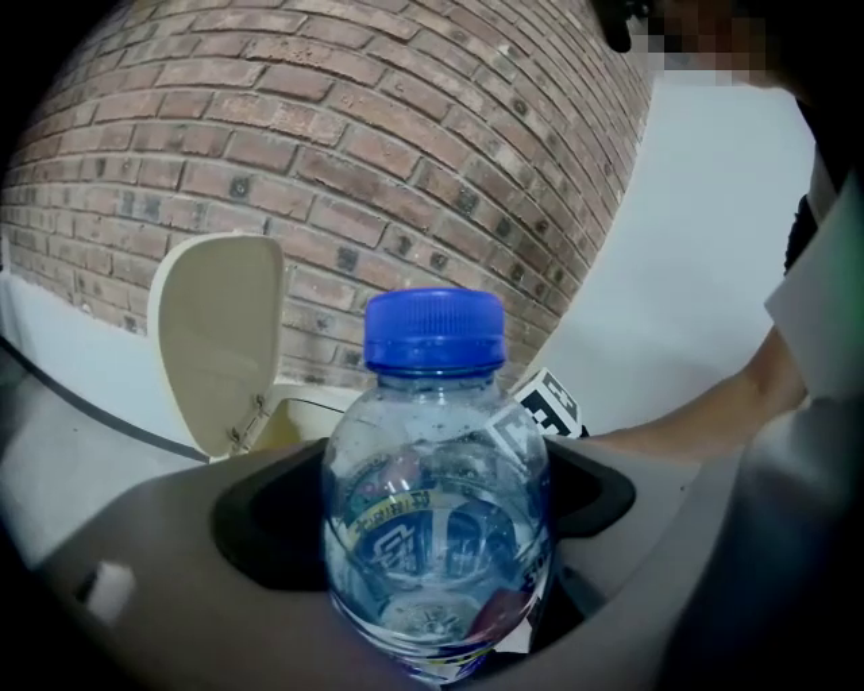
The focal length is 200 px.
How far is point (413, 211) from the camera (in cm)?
30.1
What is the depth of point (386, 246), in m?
0.32
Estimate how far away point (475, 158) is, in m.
0.28
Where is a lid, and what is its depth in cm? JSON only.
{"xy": [439, 329], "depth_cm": 7.5}
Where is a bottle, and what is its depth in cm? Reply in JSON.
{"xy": [436, 466], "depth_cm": 6.8}
